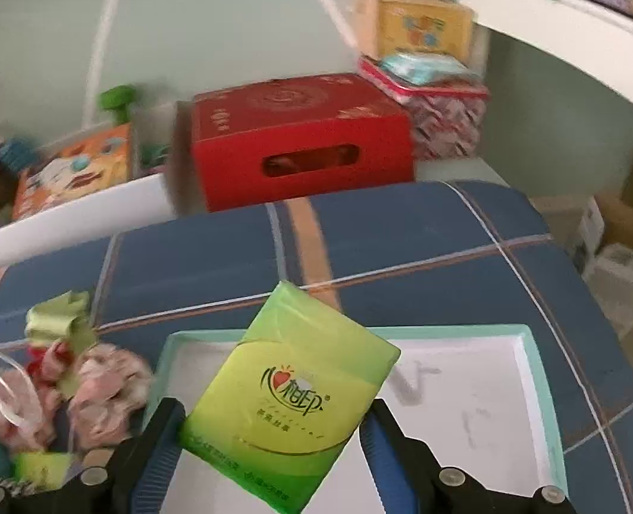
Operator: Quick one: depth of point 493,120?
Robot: ~33.7 in.
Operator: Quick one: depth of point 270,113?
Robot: ~21.1 in.
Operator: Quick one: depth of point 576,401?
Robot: ~9.4 in.
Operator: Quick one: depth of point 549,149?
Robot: ~37.6 in.
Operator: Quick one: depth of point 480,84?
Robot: ~23.2 in.
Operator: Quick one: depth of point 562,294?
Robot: ~12.6 in.
